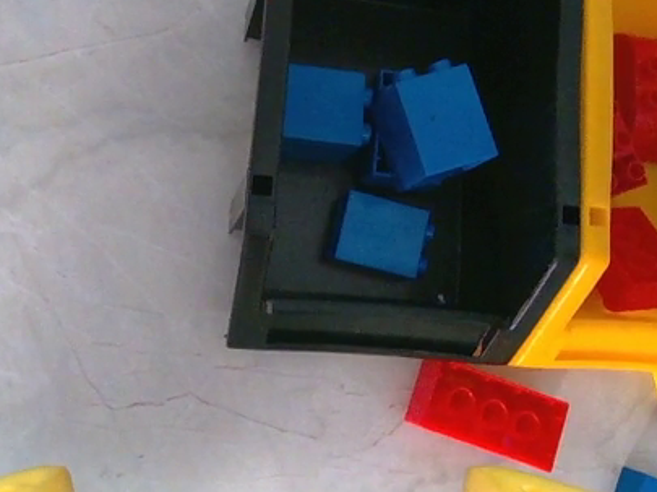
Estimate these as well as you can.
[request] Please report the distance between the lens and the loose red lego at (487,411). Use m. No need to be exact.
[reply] Approximately 0.28 metres.
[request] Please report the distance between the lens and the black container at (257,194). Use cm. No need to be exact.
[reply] About 21 centimetres.
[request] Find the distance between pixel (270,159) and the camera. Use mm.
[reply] 213 millimetres, roughly.
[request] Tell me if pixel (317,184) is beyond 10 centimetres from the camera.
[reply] yes
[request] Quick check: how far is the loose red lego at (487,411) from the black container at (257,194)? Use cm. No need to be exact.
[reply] Straight line: 15 centimetres.
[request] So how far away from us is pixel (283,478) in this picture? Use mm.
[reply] 279 millimetres or so.
